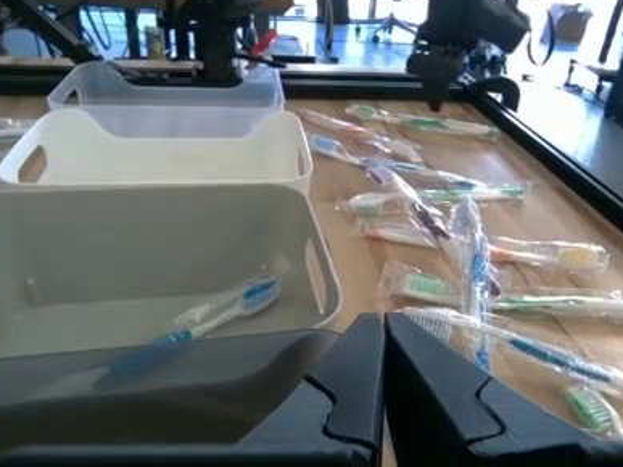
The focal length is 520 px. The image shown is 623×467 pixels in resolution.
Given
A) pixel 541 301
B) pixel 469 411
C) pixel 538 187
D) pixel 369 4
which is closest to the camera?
pixel 469 411

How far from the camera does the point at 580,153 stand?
9.748 ft

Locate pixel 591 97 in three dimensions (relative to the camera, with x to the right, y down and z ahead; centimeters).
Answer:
(207.6, -100.9, 379.4)

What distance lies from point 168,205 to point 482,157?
398mm

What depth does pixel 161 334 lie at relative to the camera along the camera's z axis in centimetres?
32.5

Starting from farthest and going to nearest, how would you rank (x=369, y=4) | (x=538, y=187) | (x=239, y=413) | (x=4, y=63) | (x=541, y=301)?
(x=369, y=4) → (x=4, y=63) → (x=538, y=187) → (x=541, y=301) → (x=239, y=413)

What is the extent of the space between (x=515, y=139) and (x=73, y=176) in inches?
19.80

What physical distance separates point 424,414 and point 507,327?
29.2 cm

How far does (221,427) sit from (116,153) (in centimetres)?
28.9

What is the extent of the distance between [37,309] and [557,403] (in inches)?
12.60

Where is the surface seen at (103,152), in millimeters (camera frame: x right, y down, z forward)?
(-169, -66, 443)

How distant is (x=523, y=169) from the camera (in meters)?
0.571

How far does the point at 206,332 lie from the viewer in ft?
1.067

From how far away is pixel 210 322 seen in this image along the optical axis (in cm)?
32.7

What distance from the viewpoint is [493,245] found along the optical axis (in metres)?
0.429

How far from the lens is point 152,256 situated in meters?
0.342

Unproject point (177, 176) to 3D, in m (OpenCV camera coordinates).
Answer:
(-0.113, -0.048, 0.458)

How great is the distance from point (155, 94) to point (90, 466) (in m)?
0.553

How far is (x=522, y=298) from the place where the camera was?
36.2 cm

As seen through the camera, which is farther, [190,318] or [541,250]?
[541,250]

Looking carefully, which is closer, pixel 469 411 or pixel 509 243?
pixel 469 411

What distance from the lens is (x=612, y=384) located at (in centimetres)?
29.1

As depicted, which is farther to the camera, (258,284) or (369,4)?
(369,4)
